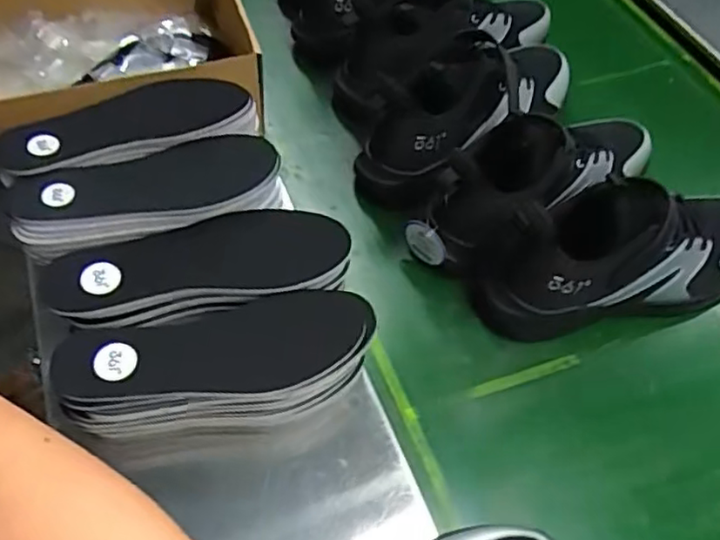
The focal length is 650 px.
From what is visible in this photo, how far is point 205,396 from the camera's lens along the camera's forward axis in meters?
0.435

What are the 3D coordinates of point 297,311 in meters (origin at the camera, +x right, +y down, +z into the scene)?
(-0.048, 0.031, 0.492)

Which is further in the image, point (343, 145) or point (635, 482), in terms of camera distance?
point (343, 145)

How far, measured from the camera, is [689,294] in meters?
0.574

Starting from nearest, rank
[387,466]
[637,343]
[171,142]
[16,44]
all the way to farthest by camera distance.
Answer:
1. [387,466]
2. [171,142]
3. [637,343]
4. [16,44]

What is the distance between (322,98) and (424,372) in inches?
13.72

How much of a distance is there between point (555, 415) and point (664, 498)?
0.100 meters

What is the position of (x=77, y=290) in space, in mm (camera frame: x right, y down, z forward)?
(-200, 14, 459)

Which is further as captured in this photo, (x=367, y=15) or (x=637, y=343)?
(x=367, y=15)

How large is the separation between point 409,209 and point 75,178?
0.988 ft

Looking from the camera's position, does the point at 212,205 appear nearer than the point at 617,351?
Yes

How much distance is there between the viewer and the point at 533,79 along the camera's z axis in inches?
26.89

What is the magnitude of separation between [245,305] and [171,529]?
23.4 centimetres

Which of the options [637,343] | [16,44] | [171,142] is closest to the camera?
[171,142]

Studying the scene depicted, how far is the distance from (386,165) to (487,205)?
4.97 inches

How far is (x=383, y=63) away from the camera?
2.190ft

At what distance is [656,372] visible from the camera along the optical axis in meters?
0.564

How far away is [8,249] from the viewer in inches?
47.52

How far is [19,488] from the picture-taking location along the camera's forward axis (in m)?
0.242

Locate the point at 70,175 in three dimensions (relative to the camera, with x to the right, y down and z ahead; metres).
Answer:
(-0.219, -0.072, 0.492)

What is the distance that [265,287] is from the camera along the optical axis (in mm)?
474

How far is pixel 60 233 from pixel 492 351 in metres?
0.359

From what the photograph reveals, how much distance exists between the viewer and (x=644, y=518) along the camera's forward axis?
493 millimetres
